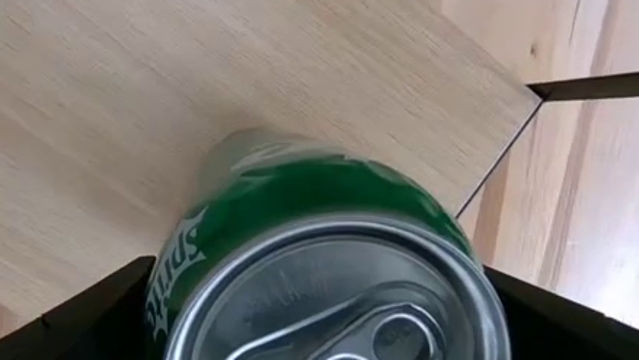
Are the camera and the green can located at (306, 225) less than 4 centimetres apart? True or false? False
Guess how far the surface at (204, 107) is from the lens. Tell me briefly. Around 18.3 centimetres.
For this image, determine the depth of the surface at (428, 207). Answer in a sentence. I'd say 7.7 centimetres.
